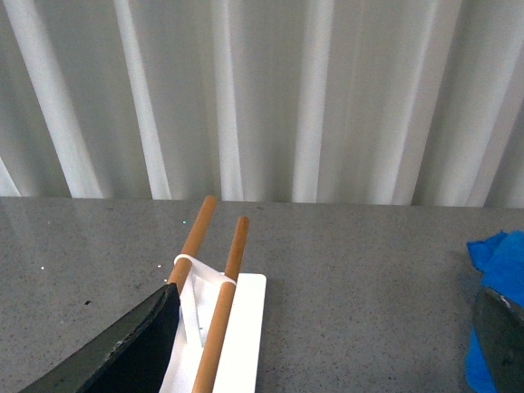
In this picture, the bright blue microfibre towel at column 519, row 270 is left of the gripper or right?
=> right
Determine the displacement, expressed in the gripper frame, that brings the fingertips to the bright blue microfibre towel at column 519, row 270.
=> 9.5 inches to the right, then 6.7 inches down, then 9.2 inches forward
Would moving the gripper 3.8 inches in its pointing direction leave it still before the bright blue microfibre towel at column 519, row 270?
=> yes
